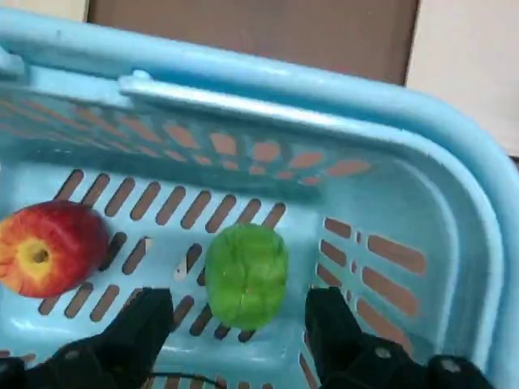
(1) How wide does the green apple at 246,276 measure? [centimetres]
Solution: 6.0 cm
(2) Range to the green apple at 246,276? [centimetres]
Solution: 20.6 cm
